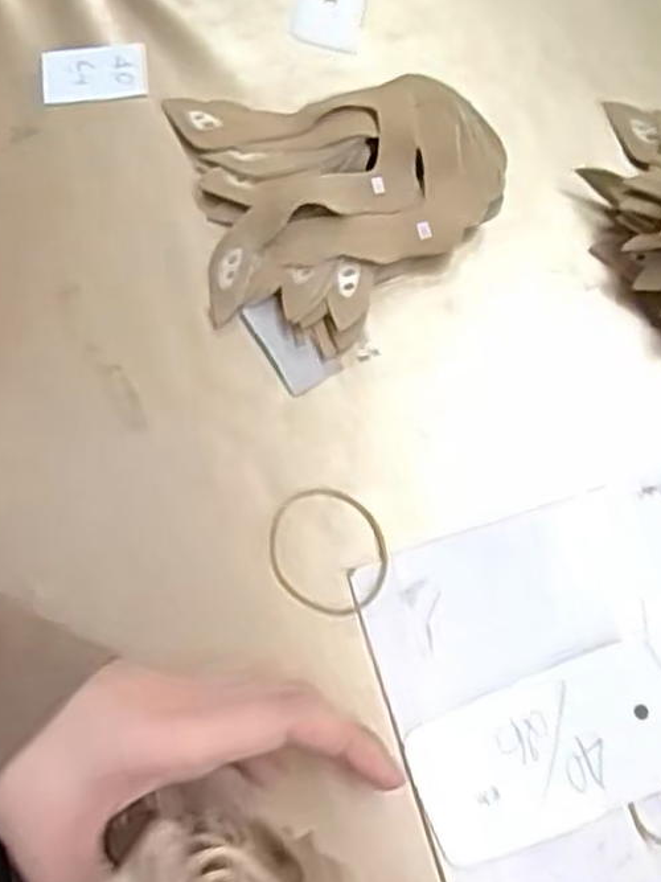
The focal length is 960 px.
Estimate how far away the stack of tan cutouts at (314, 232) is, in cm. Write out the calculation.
Edges: (188, 158), (507, 158)
Physical size ≈ 14.4 cm
Size in the image = 507 − 188 = 319 px
Depth = focal length × physical size ÷ size in the image = 960 × 14.4 ÷ 319 = 43.3 cm
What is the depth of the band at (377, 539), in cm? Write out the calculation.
Edges: (328, 486), (328, 618)
Physical size ≈ 5.4 cm
Size in the image = 618 − 486 = 132 px
Depth = focal length × physical size ÷ size in the image = 960 × 5.4 ÷ 132 = 39.3 cm
